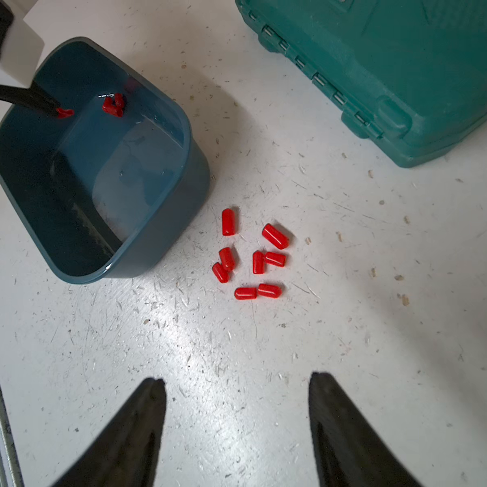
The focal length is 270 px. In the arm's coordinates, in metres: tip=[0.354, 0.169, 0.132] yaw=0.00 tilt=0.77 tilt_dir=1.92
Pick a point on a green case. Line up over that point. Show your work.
Green case: pixel (418, 66)
Spot straight below the gripper: (283, 351)
Gap right in the picture: about 0.099 m
Gap up in the picture: about 0.167 m
Picture right, in the arm's axes = (cos(yaw), sin(yaw)) = (cos(0.00), sin(0.00)) = (1.000, 0.000)
Picture up, in the arm's axes = (-sin(yaw), cos(yaw)) = (0.000, 1.000)
Move = gap right * picture right + gap up * picture up = 0.099 * (1.000, 0.000) + 0.167 * (0.000, 1.000) = (0.099, 0.167) m
Target = tip + move = (0.354, 0.169) + (0.099, 0.167) = (0.453, 0.336) m
Length of the move = sqrt(0.099^2 + 0.167^2) = 0.194 m
Lined up before moving (within 0.02 m)? 0.194 >= 0.02, so no
